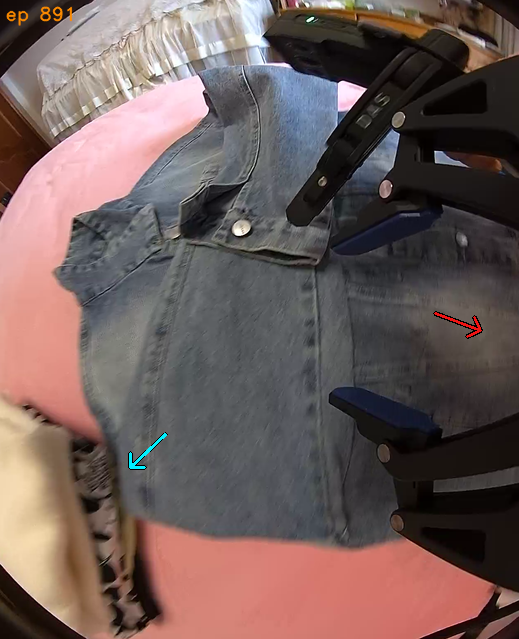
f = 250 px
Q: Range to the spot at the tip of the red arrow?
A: The depth of the spot at the tip of the red arrow is 7in.
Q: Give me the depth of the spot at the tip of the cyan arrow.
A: As far as I can tell, the spot at the tip of the cyan arrow is 7in from the camera.
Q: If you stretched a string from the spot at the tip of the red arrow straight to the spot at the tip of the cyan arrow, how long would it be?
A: The 3D distance between the spot at the tip of the red arrow and the spot at the tip of the cyan arrow comes to 14in.
